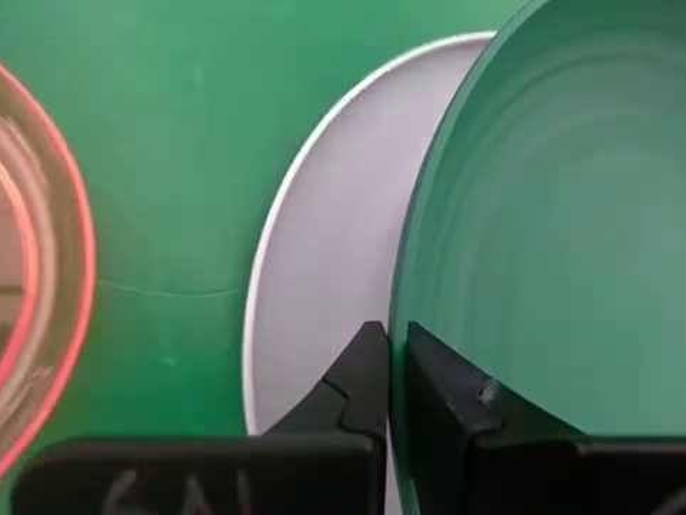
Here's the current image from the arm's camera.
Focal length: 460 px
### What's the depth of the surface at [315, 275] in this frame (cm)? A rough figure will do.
15 centimeters

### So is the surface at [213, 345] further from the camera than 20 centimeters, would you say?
no

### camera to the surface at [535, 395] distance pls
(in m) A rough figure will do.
0.13 meters

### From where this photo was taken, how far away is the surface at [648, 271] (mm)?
150 millimeters

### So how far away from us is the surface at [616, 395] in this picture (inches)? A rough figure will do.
6 inches

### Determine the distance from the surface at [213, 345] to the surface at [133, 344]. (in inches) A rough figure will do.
1 inch

